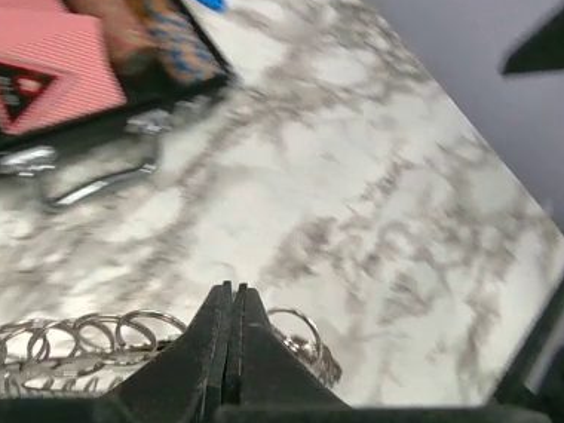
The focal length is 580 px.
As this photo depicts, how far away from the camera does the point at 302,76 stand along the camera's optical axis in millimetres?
592

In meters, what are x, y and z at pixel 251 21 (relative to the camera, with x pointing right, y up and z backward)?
(-0.031, 0.192, -0.593)

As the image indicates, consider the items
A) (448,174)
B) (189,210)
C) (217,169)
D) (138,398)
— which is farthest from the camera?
(448,174)

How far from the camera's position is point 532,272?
0.638 m

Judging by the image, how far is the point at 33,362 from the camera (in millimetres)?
332

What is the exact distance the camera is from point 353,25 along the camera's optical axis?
2.266 ft

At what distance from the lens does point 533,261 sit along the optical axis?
0.649m

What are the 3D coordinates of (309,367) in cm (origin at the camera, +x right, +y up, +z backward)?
(2.0, -11.6, -43.0)

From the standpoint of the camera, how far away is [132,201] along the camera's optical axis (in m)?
0.421

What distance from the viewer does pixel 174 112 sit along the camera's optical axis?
440 mm

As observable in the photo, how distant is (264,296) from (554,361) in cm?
33.1

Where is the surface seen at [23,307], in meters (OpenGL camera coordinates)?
(-0.157, -0.059, -0.345)

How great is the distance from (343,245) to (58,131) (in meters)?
0.254

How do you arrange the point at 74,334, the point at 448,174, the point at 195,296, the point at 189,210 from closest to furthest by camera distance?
the point at 74,334 → the point at 195,296 → the point at 189,210 → the point at 448,174

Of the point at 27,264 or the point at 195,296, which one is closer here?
the point at 27,264

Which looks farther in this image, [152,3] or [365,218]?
[365,218]

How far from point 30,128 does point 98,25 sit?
10.0 cm

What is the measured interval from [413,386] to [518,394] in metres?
0.130

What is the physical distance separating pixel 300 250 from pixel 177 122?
0.143m

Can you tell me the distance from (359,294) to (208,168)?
16.5 cm

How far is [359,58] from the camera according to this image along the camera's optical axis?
2.177 feet

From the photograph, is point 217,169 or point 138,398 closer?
point 138,398

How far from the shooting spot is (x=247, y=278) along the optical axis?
441 millimetres
